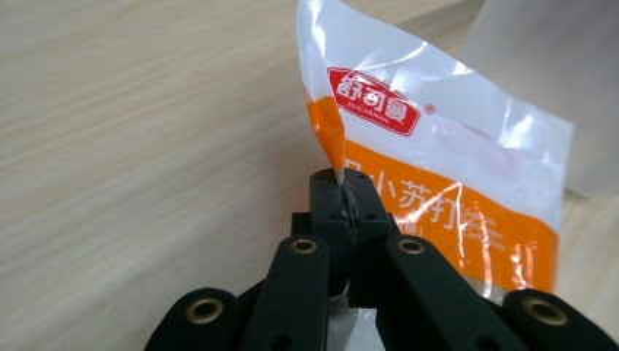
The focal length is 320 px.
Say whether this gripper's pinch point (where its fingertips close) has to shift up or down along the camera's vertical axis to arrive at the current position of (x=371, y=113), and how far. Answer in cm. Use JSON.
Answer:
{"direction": "up", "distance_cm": 3.5}

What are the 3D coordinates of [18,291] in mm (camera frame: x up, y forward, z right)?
(-46, 125, -116)

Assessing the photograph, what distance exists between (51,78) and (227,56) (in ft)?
0.320

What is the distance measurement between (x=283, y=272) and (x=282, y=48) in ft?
0.620

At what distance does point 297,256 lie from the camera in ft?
0.226

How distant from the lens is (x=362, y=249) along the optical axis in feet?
0.270

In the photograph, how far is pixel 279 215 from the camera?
0.160 meters

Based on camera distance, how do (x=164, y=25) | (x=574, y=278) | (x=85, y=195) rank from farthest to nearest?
(x=164, y=25) → (x=574, y=278) → (x=85, y=195)

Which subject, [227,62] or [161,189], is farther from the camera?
[227,62]

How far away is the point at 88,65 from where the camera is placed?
0.183 meters

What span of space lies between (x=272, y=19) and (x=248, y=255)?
0.566ft

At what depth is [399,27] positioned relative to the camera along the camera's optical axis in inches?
10.00

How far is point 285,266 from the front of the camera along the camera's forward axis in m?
0.066

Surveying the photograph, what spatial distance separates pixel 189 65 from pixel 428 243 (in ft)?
0.595

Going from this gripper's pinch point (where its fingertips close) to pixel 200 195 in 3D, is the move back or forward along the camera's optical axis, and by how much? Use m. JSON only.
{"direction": "forward", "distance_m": 0.044}

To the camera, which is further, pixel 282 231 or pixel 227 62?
pixel 227 62

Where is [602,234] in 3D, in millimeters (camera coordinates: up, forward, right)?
(-36, 190, 177)

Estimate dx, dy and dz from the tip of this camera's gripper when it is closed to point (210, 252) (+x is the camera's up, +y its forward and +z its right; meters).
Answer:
(-0.028, 0.032, -0.055)

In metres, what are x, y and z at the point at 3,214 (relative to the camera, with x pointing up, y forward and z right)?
(-0.017, 0.138, -0.134)

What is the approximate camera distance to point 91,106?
17.1 centimetres

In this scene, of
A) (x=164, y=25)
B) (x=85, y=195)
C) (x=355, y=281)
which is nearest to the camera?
(x=355, y=281)

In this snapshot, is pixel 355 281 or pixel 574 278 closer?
pixel 355 281

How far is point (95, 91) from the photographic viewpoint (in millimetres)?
176

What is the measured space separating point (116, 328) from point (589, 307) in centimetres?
22.8

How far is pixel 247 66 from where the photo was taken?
20.5cm

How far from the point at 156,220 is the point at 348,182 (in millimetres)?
96

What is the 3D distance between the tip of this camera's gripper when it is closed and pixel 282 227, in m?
0.053
